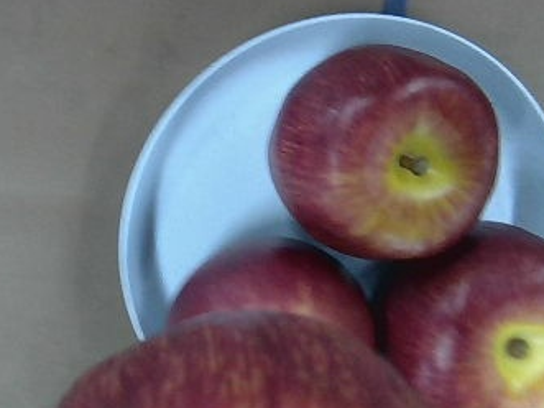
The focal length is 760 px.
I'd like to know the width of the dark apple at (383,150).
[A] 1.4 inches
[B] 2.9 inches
B
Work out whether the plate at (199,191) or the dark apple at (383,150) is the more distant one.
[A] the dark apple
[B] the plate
B
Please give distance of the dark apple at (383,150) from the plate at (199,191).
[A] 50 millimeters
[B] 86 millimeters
B
